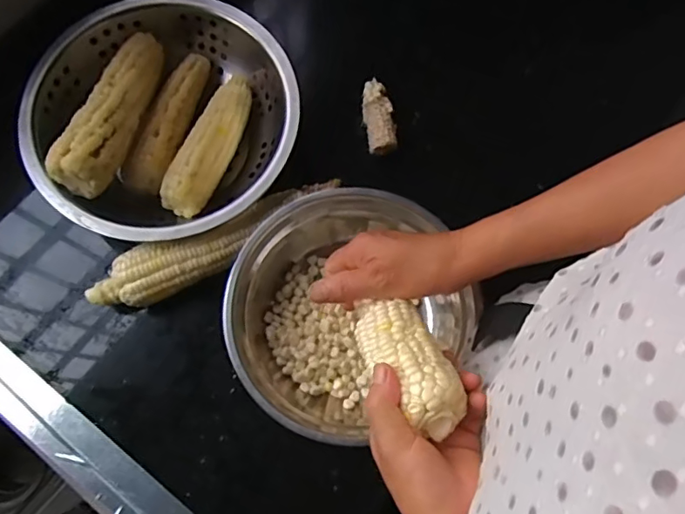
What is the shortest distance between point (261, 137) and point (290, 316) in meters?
0.203

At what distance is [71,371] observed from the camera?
0.519 m

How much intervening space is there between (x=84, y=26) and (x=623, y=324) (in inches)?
22.80

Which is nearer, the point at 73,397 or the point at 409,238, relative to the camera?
the point at 409,238

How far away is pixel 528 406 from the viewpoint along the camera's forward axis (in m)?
0.249

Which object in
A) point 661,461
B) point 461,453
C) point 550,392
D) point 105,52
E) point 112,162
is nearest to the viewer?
point 661,461

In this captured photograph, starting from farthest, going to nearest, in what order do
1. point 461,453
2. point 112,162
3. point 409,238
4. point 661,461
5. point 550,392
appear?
point 112,162 > point 409,238 > point 461,453 > point 550,392 > point 661,461

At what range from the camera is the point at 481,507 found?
0.271 meters

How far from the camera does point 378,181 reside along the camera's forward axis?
0.727m

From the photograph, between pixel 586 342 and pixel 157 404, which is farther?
pixel 157 404

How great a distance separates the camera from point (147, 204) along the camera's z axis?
56.2 centimetres

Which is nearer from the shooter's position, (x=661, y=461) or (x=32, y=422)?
(x=661, y=461)

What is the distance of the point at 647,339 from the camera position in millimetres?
172

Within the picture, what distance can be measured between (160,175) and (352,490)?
1.194 ft

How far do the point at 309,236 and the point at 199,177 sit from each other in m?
0.143

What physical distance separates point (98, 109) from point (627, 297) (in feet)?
1.610

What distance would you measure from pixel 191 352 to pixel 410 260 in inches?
10.31

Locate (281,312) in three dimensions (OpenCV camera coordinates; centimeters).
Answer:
(-6.1, 5.6, 53.2)

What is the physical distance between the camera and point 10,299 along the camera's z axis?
0.541 m

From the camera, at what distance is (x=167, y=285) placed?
0.504 meters

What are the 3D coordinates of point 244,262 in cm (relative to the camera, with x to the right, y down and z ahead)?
(-9.1, 0.5, 49.2)

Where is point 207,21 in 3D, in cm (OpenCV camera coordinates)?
(-14.5, -25.3, 57.0)

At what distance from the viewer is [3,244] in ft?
1.805
